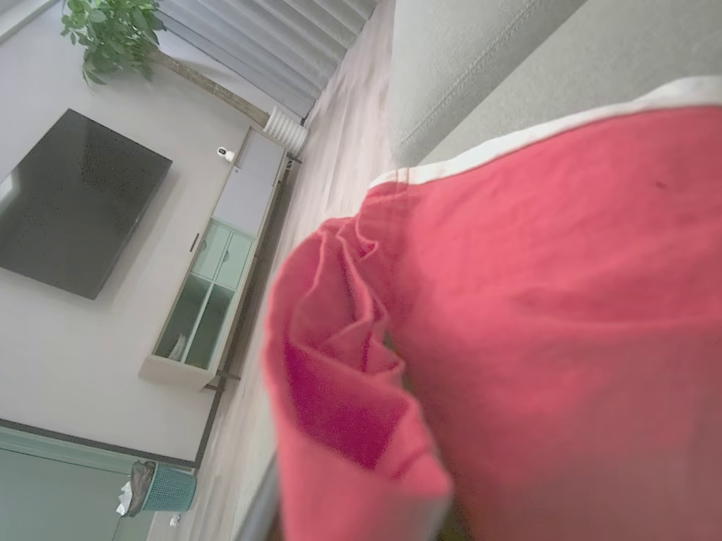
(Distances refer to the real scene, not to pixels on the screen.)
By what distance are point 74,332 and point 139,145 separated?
1.42m

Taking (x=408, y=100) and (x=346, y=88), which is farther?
(x=346, y=88)

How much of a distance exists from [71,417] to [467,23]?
2.37 meters

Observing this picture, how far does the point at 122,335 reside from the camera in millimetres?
2128

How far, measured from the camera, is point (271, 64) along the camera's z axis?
3.73 metres

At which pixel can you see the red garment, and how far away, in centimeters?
[587, 300], 10.2 centimeters

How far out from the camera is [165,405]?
2.08 metres

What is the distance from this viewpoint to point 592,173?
127 mm

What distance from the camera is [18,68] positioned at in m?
2.49

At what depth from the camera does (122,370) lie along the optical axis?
2042 mm

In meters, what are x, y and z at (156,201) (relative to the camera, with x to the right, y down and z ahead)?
(-1.462, -0.490, 2.648)

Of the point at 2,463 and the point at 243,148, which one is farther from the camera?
the point at 243,148

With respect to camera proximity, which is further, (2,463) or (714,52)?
(2,463)

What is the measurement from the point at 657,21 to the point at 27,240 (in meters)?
2.73

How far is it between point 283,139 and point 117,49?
4.478 ft

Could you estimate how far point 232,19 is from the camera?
135.45 inches

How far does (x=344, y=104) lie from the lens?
2.71 m

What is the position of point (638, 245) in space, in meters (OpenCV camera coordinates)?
(0.077, -0.007, 0.103)
